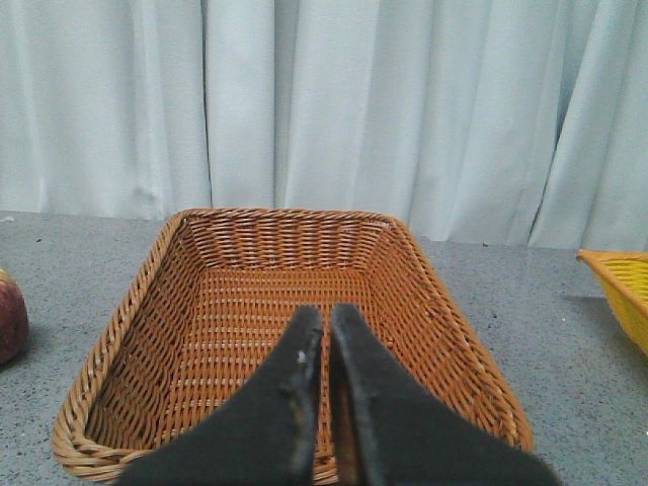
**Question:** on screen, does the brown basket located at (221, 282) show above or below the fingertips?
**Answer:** above

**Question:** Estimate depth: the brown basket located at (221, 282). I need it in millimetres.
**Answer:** around 488 millimeters

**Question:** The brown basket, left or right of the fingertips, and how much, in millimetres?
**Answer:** 96 millimeters left

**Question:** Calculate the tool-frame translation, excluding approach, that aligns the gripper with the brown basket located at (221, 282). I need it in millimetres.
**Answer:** 96 millimeters left, 154 millimeters down

